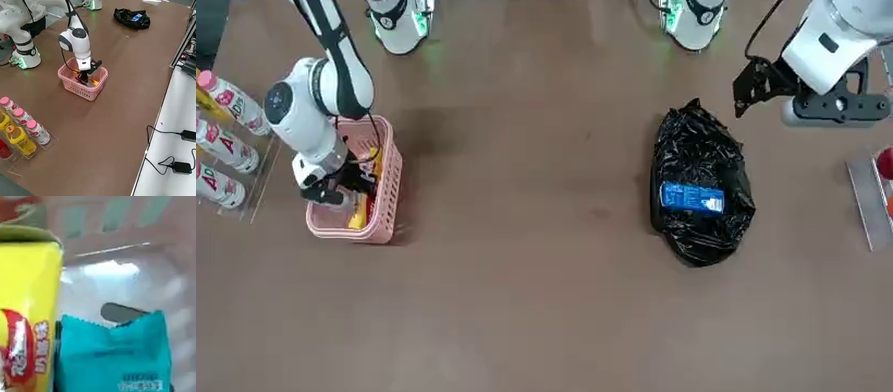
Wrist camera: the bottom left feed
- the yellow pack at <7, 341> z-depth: 10 cm
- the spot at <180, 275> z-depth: 21 cm
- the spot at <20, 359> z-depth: 11 cm
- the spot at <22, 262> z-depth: 11 cm
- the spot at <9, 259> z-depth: 11 cm
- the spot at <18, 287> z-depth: 11 cm
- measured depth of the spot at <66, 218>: 15 cm
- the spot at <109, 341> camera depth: 18 cm
